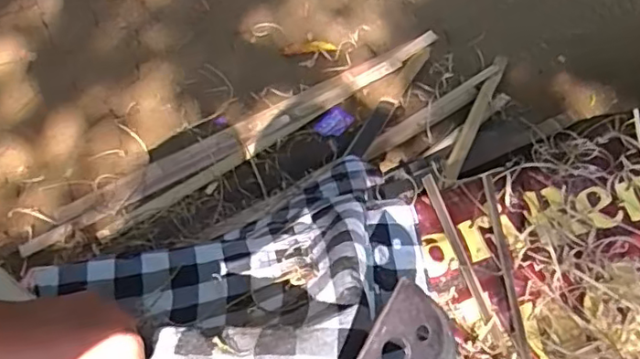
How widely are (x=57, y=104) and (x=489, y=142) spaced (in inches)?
39.30

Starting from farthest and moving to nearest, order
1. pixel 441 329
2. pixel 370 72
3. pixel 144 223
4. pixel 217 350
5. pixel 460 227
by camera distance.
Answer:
pixel 370 72, pixel 144 223, pixel 460 227, pixel 217 350, pixel 441 329

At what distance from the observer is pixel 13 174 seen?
1284 mm

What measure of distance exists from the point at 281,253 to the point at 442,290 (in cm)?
18.4

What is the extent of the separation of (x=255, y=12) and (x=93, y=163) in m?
0.54

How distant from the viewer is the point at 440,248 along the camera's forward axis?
663 millimetres

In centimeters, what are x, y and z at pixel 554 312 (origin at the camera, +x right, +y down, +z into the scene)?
(24.6, 14.0, 60.8)

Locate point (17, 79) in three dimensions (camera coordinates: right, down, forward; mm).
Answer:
(-740, -246, 1444)

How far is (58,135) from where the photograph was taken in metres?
1.34

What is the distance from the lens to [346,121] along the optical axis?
1295 millimetres

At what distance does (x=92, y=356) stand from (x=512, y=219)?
486mm

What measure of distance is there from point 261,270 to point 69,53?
1127 millimetres

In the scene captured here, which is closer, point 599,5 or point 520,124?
point 520,124

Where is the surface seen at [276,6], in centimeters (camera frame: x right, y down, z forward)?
(-10.7, -42.5, 145.5)

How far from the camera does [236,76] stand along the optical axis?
1.38 meters

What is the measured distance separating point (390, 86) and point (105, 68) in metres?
0.70

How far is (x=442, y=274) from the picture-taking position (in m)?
0.65

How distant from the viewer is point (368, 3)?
1457 mm

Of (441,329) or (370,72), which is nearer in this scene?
(441,329)

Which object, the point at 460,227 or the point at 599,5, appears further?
the point at 599,5

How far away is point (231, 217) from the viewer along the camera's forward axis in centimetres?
116.7

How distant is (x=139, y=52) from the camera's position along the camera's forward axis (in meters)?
1.48

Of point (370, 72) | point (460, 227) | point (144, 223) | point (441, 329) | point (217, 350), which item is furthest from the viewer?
point (370, 72)
